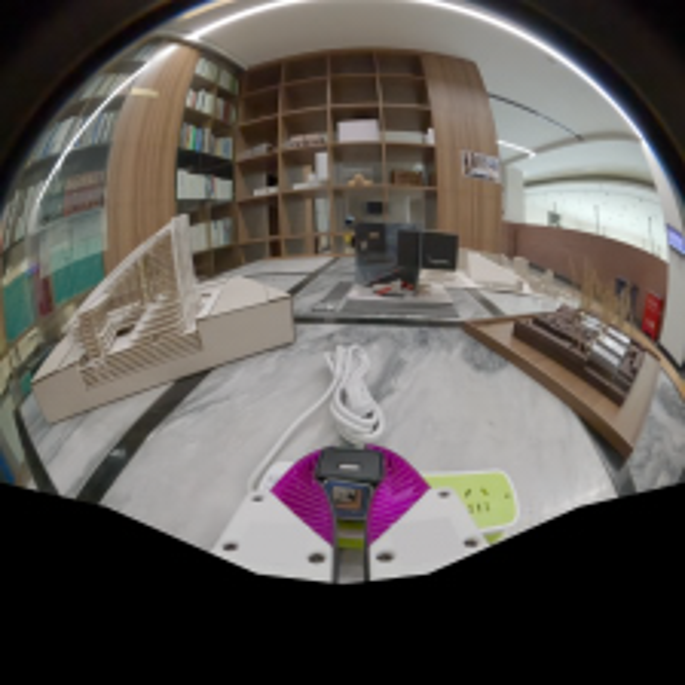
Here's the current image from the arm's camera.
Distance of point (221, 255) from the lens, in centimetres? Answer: 272.1 cm.
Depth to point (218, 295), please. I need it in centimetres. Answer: 50.1 cm.
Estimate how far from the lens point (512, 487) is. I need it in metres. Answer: 0.155 m.
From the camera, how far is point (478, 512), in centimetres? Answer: 14.3 cm.
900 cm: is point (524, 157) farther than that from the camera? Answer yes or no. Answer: No.
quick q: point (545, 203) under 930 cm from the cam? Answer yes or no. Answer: Yes.
